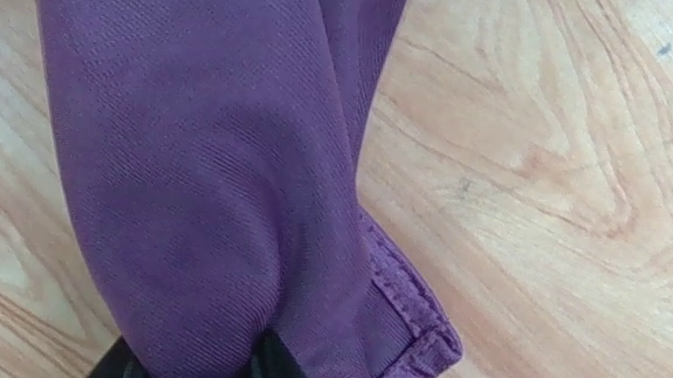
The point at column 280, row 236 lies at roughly 4.9 inches from the camera.
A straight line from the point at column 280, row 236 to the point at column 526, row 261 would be 2.9 inches long.
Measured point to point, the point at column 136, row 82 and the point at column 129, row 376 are 1.8 inches apart.
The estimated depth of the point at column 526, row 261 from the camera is 7.0 inches.
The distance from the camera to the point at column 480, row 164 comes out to 6.7 inches.
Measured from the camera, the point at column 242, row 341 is 4.8 inches away.
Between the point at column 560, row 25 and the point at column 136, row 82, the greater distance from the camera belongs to the point at column 560, row 25.
